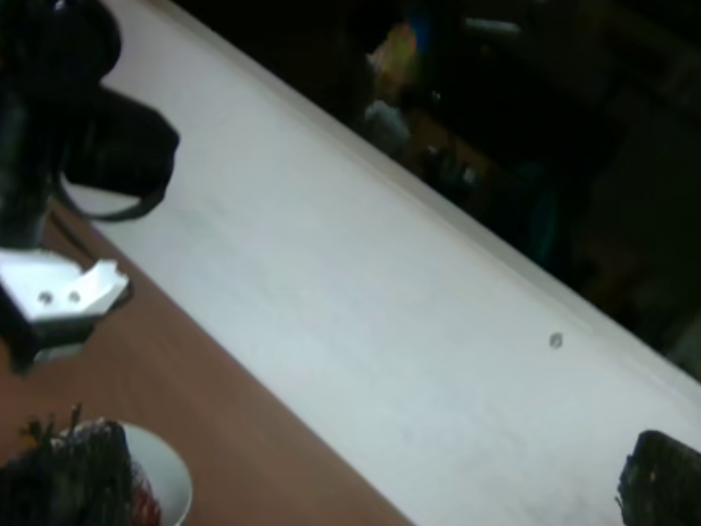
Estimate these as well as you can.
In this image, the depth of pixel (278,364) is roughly 80.4 cm.
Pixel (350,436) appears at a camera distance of 76.0 cm.
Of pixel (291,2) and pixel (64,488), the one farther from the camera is pixel (291,2).
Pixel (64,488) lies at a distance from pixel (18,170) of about 31.6 cm.
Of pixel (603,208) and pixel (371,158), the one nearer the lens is pixel (603,208).
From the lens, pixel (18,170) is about 33.3 cm away.
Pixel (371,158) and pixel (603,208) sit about 31.8 cm from each other.
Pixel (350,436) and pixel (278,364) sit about 15.4 cm from each other.
